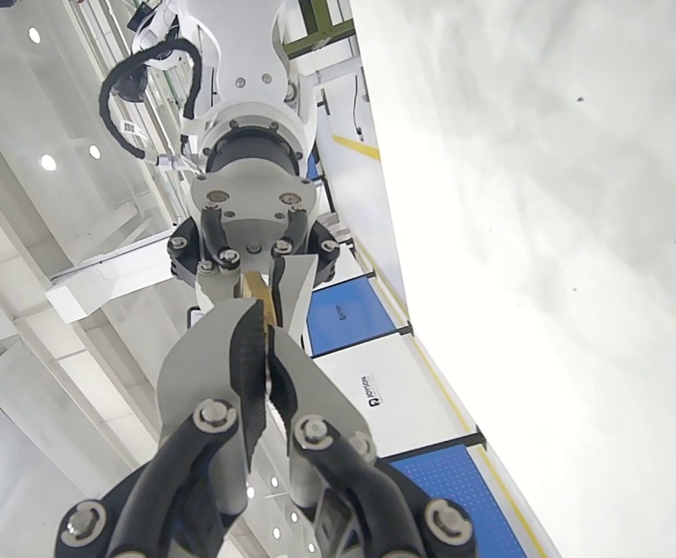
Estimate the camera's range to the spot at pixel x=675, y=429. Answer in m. approximately 0.206 metres
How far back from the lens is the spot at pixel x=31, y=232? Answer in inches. approximately 134.2 inches
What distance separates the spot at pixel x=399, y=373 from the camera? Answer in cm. approximately 328.9 centimetres
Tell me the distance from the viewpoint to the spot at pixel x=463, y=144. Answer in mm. approximately 373 millimetres
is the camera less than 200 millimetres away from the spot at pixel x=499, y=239 nope
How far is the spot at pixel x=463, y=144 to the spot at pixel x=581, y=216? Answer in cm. approximately 15.3 centimetres
